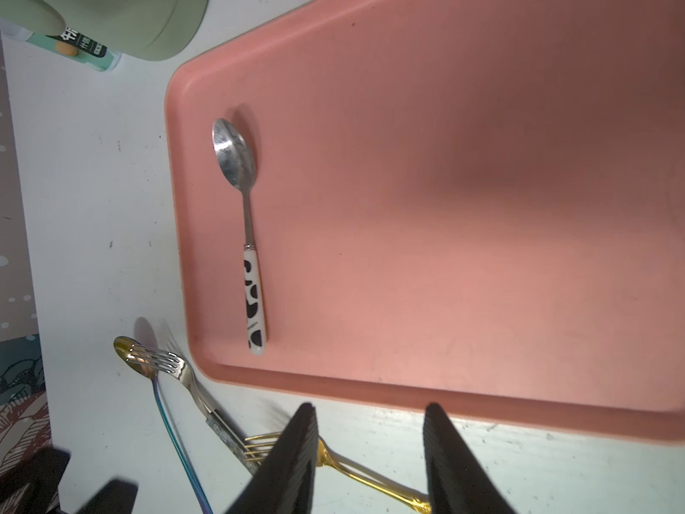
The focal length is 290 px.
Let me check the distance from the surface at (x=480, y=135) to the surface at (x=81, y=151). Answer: 44.8 centimetres
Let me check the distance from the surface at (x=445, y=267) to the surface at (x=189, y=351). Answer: 25.0 centimetres
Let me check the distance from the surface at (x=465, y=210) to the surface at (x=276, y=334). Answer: 18.0 centimetres
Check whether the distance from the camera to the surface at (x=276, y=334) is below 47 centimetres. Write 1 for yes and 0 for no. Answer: 1
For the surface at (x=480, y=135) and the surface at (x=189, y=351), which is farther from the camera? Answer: The surface at (x=189, y=351)
